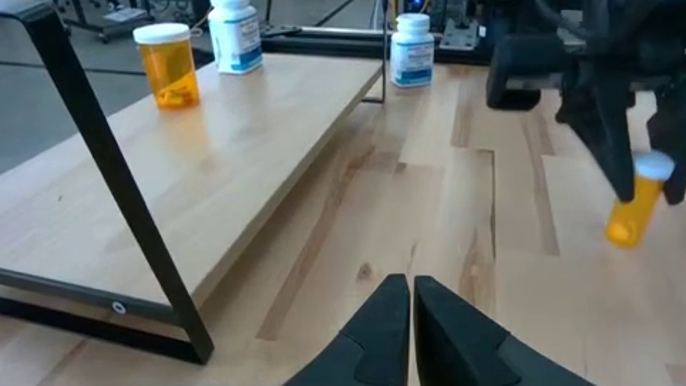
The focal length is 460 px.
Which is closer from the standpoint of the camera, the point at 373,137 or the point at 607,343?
the point at 607,343

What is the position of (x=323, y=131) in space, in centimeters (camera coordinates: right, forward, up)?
(-1.7, 43.1, 5.6)

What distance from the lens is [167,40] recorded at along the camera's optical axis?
46.5 centimetres

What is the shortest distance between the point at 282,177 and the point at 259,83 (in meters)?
0.219

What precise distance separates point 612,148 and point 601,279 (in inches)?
4.26

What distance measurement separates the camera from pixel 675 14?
24.5cm

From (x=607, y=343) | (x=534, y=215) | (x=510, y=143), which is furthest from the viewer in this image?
(x=510, y=143)

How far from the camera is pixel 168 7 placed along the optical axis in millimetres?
3638

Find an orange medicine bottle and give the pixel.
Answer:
(634,202)

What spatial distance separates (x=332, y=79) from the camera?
1.813 feet

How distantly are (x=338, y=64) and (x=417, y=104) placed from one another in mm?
122

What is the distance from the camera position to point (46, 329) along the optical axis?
31.8 cm

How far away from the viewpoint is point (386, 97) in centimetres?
65.9

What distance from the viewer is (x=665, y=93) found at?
0.286m

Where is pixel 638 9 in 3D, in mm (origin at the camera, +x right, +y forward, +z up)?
(167, 253, 104)

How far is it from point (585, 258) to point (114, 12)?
4.086 metres

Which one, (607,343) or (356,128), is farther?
(356,128)

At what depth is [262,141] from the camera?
0.423m
